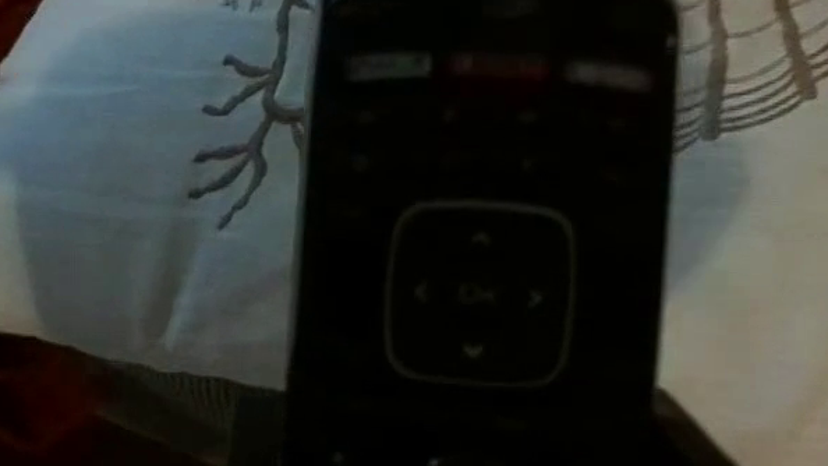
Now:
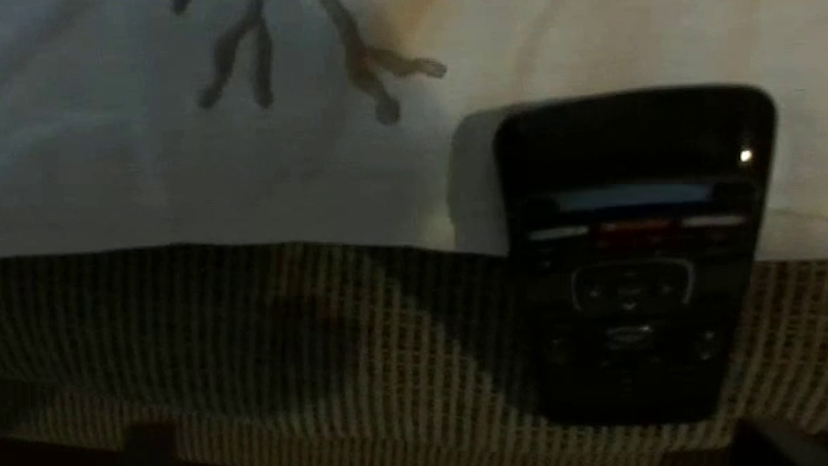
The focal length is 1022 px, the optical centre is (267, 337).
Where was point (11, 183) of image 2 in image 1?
[275, 349]
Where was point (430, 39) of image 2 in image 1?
hidden
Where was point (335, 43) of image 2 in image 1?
hidden
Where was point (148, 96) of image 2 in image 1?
hidden
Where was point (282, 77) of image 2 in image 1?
hidden
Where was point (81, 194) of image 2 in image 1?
hidden
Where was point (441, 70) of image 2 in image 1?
hidden
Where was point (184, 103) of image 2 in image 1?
hidden
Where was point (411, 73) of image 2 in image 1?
hidden
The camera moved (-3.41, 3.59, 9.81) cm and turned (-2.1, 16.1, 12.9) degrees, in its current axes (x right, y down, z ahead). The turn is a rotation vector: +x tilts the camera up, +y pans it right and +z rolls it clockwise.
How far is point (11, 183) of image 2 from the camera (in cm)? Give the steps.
Same point in image 1: (275, 349)
Lens distortion: small
Without the rotation = (275, 349) rotated by (2.1, -16.1, -12.9) degrees = (-19, 342)
Disparity in y = 342 - 183 = 159 px
Pixels from centre = 342 - 337 = 5 px
Depth = (focal length × move down - pixels from centre × move ahead) / disparity = (1022 × 3.59 - 5 × 9.81) / 159 = (3668.98 - 49.05) / 159 = 3619.93 / 159 = 22.8 cm
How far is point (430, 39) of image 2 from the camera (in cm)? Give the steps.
Same point in image 1: hidden, so can't triangulate
Depth ≈ 22.2 cm
